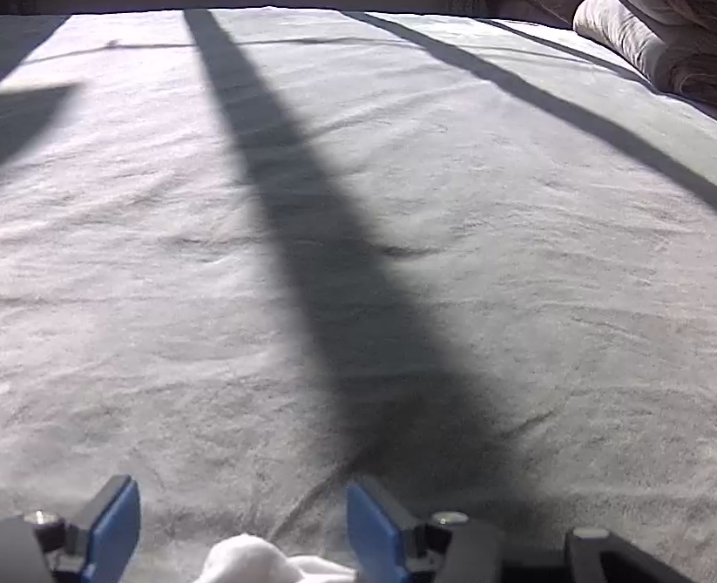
measured depth of the spot at 512,1 (inches)	78.8
the spot at 334,186 vs the spot at 395,142 nearer	spot at 334,186
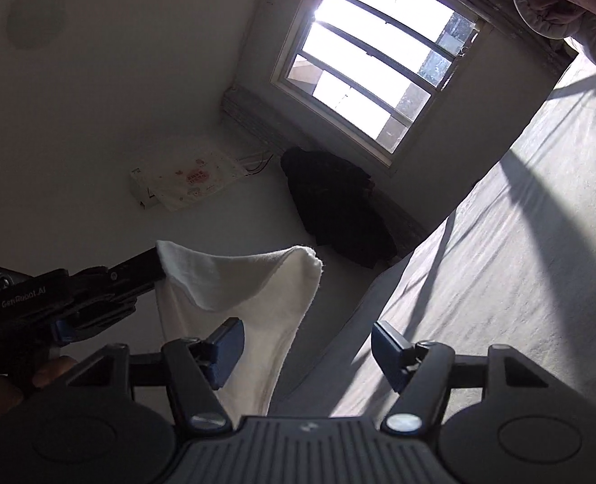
measured depth of the spot at 24,216 (inches)	73.6
the spot at 380,43 vs the spot at 309,387 nearer	spot at 309,387
